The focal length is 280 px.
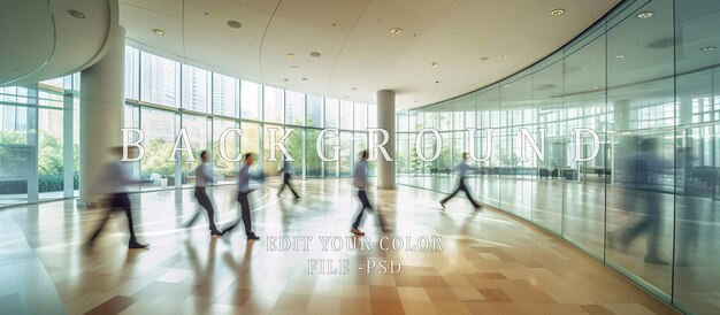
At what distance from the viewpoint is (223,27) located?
7.14 meters

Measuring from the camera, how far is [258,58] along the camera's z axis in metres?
9.16

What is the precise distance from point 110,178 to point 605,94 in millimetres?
8634

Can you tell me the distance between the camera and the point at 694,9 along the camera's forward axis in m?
3.44

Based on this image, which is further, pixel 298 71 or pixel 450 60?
pixel 298 71

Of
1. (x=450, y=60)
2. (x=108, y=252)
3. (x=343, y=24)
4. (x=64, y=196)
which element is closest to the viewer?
(x=108, y=252)

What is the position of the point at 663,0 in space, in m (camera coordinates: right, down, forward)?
(4.19, -2.17, 3.89)

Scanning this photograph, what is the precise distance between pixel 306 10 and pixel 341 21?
0.85 metres

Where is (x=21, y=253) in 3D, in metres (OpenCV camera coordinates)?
(-5.61, 1.59, 4.67)

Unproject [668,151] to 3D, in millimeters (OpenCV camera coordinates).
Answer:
(4515, -92, 4121)

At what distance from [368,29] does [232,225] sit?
551cm

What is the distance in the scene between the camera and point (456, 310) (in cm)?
299

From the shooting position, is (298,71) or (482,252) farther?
(298,71)

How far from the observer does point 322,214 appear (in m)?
7.97

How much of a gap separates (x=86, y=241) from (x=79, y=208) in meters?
4.53

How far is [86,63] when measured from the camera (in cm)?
711

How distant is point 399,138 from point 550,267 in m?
14.3

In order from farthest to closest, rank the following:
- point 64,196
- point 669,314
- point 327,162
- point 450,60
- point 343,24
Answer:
point 327,162 > point 64,196 > point 450,60 > point 343,24 > point 669,314

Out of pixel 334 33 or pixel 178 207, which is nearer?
pixel 334 33

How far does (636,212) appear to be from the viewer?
18.3ft

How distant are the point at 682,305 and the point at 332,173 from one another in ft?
61.9

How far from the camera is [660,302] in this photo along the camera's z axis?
3.35 meters

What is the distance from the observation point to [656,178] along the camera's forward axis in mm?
4891
